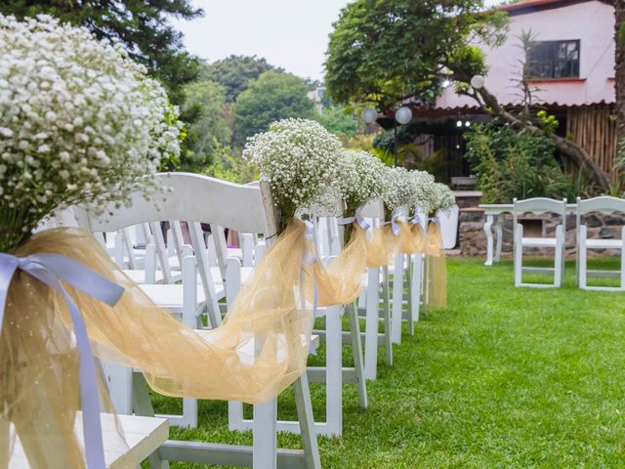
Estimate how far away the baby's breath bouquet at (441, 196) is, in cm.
586.3
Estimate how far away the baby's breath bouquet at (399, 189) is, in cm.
427.0
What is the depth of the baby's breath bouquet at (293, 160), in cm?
183.3
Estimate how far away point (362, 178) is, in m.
2.81
